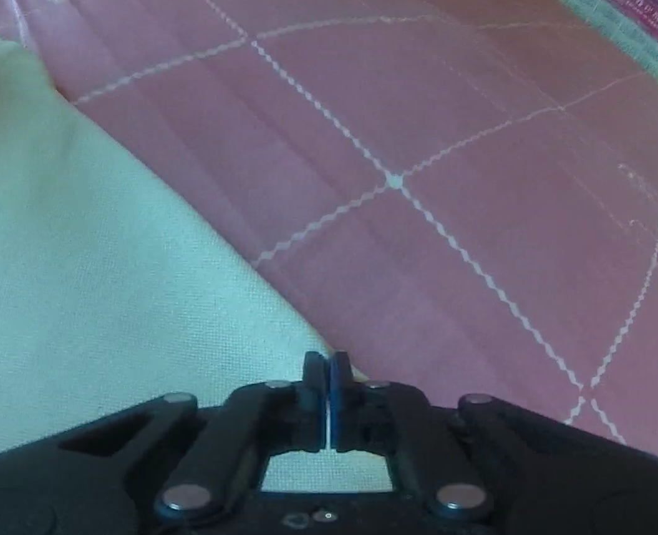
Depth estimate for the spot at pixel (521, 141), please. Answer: Somewhere near 36.0 cm.
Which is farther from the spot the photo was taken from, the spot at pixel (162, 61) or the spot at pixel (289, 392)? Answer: The spot at pixel (162, 61) is the farther one.
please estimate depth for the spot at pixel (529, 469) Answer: 6.2 cm, roughly.
